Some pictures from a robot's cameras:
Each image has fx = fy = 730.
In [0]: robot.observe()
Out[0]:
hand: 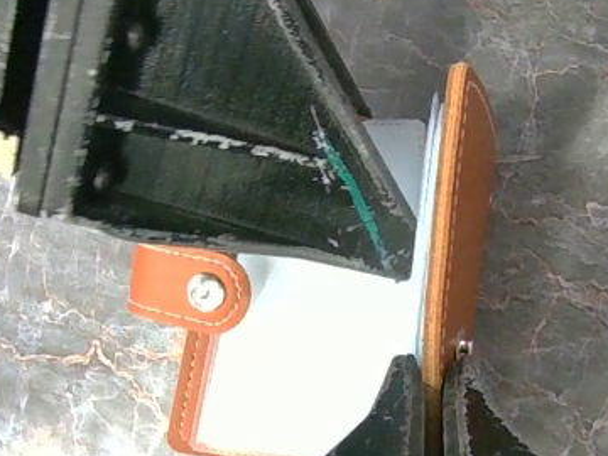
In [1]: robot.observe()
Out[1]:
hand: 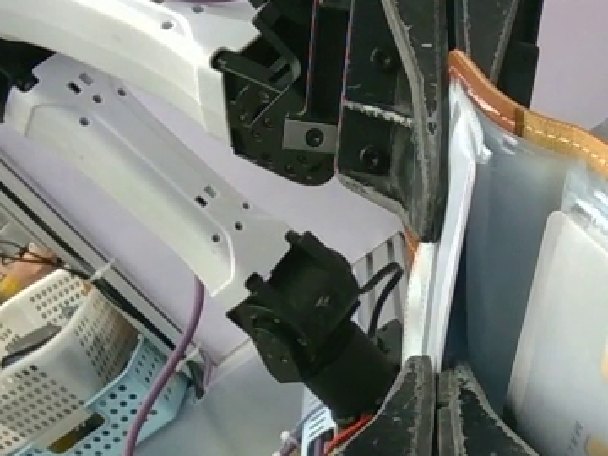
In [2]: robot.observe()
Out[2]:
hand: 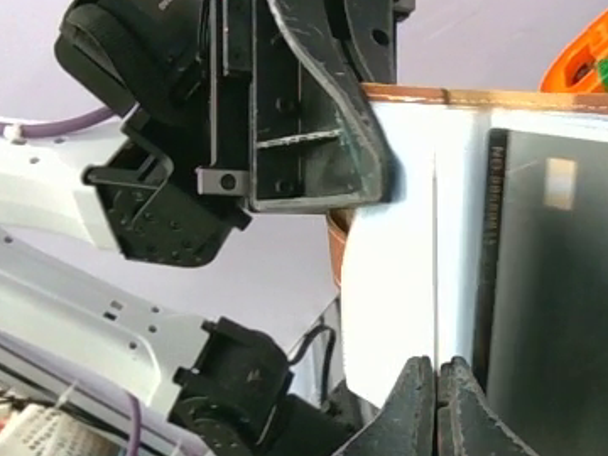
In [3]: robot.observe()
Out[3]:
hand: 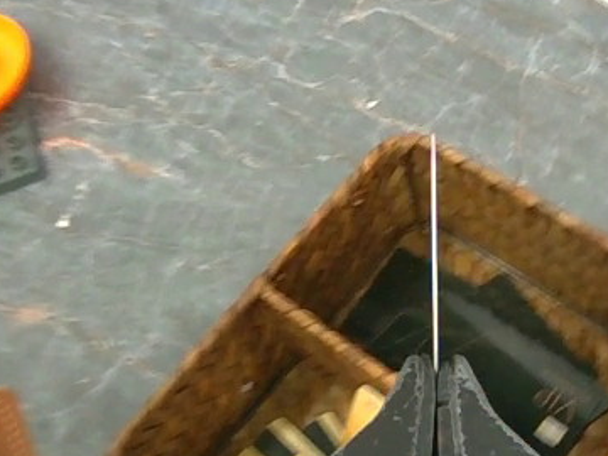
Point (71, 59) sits 508 mm from the camera.
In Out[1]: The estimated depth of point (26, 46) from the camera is 492 mm.
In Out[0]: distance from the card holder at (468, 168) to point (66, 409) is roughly 219 mm
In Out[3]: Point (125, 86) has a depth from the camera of 486 mm.
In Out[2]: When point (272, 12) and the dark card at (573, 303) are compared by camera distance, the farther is point (272, 12).
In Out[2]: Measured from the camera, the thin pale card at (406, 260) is 210 mm away.
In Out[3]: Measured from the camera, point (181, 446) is 312 mm away.
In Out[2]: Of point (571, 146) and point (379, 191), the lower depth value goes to point (571, 146).
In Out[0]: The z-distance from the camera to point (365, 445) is 95 mm.
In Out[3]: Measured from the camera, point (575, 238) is 285 mm away.
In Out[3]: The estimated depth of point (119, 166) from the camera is 454 mm.
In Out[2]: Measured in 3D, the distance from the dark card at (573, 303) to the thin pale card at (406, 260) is 65 mm.
